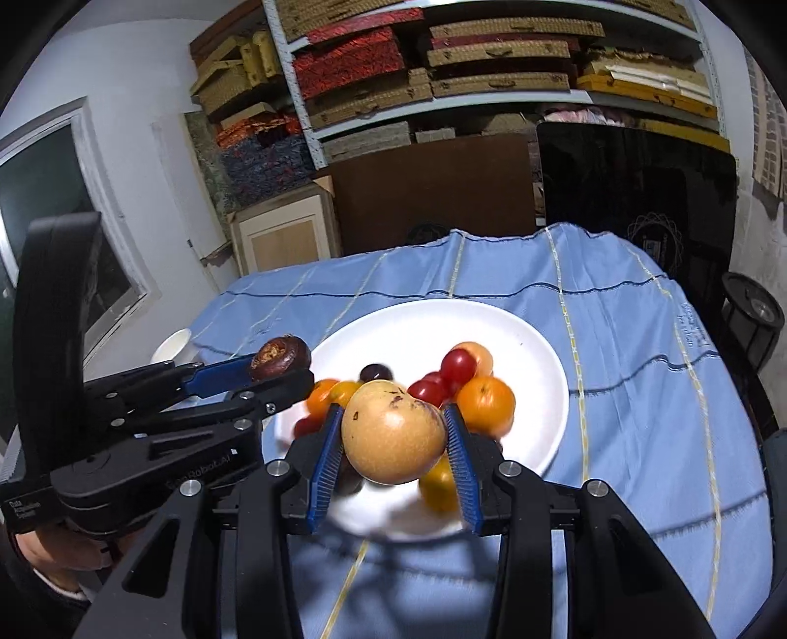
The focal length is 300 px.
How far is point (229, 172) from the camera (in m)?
1.338
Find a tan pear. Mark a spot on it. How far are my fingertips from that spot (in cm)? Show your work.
Where the fingertips would meet: pixel (398, 418), depth: about 12.9 cm
Tan pear: pixel (394, 431), depth: about 10.2 cm
Ahead = object depth - fingertip depth = 10.2 - 12.9 = -2.7 cm
Right of the fingertips: about -0.2 cm
Down from the fingertips: about -0.3 cm
Distance = sqrt(ahead^2 + right^2 + down^2) = sqrt((-2.7)^2 + (-0.2)^2 + (-0.3)^2) = 2.7 cm
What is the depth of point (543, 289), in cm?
35.6
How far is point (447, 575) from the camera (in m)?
0.158
